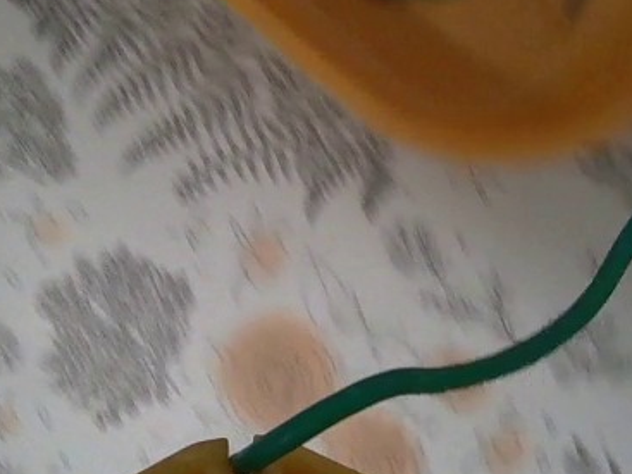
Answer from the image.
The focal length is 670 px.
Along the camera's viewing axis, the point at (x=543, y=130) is 0.158 meters out.
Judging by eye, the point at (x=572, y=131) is 0.157 meters from the camera.
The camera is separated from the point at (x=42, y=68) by 0.229 meters.
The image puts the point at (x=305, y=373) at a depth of 0.228 meters.
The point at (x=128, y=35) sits 0.227 meters from the camera.
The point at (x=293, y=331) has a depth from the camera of 0.227 meters.
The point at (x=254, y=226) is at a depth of 0.227 meters.
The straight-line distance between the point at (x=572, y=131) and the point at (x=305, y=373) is 0.116 meters.
